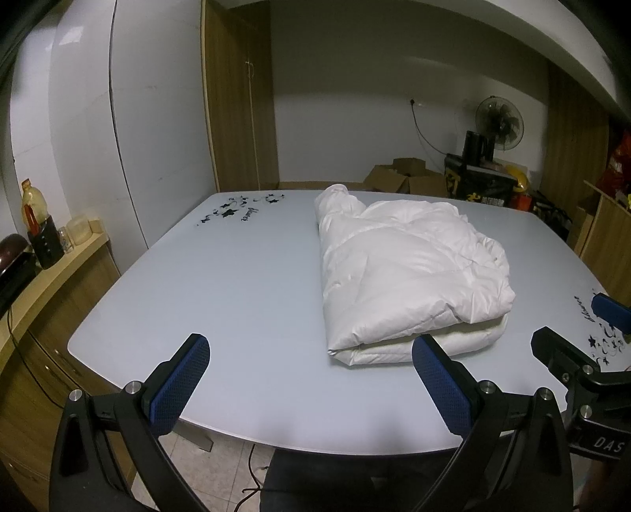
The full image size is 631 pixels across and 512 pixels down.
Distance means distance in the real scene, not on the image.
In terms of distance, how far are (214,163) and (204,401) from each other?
1.001m

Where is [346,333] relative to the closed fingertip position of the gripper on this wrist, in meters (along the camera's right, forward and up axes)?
(0.039, 0.149, -0.047)

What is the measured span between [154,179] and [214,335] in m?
0.574

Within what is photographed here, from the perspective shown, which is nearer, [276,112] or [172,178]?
[172,178]

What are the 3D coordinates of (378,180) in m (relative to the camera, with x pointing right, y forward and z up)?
(0.429, 1.517, 0.572)

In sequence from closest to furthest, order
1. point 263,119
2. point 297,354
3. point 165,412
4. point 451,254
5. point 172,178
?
1. point 165,412
2. point 297,354
3. point 451,254
4. point 172,178
5. point 263,119

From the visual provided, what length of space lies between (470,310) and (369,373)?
0.173 meters

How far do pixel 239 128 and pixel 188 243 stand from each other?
91.9cm

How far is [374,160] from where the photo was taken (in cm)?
184.6

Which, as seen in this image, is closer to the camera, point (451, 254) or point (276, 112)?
point (451, 254)

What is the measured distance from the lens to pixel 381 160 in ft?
6.023

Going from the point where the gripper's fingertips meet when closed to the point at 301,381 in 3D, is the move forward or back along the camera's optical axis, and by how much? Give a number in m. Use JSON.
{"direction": "forward", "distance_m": 0.143}

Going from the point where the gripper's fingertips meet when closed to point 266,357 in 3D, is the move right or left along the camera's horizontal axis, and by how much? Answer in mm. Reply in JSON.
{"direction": "left", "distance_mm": 63}

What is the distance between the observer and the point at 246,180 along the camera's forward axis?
1.332 meters

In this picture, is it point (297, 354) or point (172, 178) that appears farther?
point (172, 178)

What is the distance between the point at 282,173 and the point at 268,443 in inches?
82.10

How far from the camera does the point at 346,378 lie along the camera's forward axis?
0.901 feet

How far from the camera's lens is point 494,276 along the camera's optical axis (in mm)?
348

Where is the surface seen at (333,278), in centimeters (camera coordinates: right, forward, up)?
(2.9, 37.4, -2.0)

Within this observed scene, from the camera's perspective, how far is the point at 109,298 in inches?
15.46

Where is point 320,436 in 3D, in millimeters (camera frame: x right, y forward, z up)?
(7, 215, -184)

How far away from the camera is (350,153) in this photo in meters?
1.845

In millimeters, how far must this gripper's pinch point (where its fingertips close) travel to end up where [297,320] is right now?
234

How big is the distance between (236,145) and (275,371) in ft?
3.983

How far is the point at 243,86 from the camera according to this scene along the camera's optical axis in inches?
42.89

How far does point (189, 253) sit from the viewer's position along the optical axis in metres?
0.532

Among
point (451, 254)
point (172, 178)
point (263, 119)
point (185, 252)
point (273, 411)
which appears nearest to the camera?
point (273, 411)
